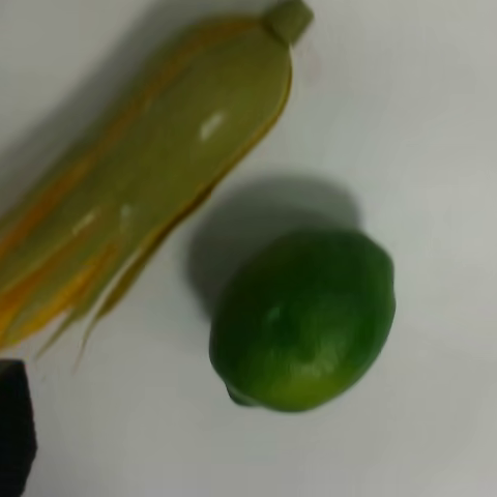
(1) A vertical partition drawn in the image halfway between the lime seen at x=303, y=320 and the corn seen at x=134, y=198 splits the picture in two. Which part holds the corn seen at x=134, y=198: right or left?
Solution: left
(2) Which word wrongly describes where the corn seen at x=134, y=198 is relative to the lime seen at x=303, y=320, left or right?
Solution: right
